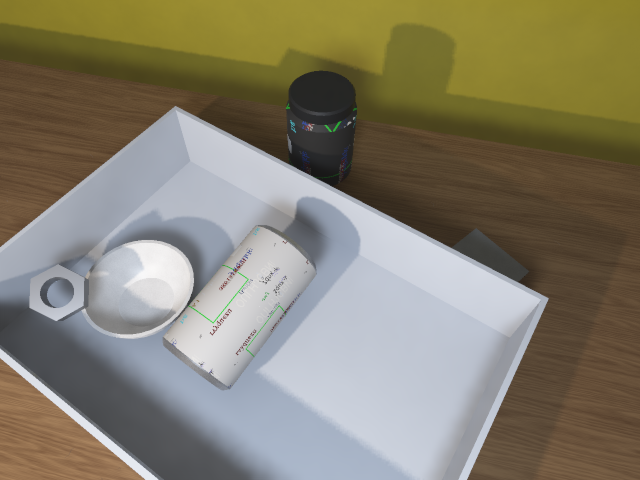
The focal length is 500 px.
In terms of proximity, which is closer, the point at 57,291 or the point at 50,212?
the point at 50,212

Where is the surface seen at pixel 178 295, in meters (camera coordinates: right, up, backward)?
(-0.127, -0.050, -0.447)

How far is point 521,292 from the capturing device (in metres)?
0.385

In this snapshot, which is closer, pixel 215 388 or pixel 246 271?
pixel 246 271

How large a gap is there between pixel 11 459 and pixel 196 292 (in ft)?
0.613

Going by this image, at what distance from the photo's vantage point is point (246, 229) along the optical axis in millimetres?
498

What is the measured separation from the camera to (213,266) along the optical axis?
0.473 meters

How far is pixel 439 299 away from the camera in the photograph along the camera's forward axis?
457 millimetres

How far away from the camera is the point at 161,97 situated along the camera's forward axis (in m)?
0.610

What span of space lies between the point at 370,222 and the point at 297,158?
0.117 metres

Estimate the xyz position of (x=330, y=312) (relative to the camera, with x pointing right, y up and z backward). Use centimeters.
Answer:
(0.9, -6.5, -44.8)

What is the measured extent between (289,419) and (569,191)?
0.379 m

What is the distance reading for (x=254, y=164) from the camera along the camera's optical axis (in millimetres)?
476

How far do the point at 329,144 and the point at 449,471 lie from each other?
29.5cm

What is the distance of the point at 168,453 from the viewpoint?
379 mm

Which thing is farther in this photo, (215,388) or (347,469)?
(215,388)

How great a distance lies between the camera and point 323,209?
46.3 centimetres
